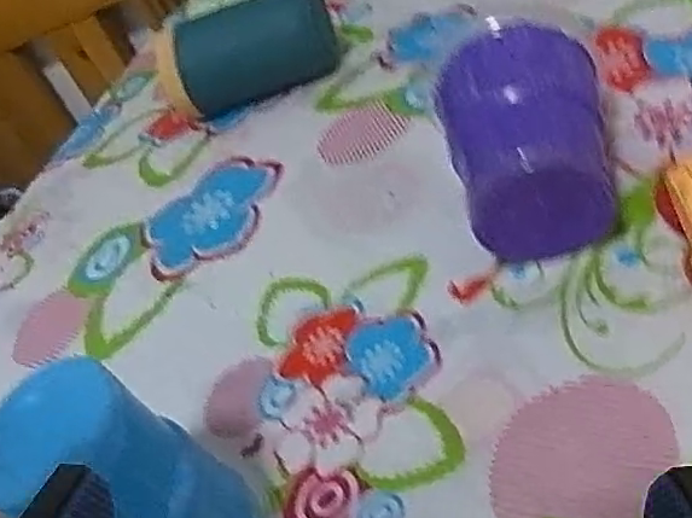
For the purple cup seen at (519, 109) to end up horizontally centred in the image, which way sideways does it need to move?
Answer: Left
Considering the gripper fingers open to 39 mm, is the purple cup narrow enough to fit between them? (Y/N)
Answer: N
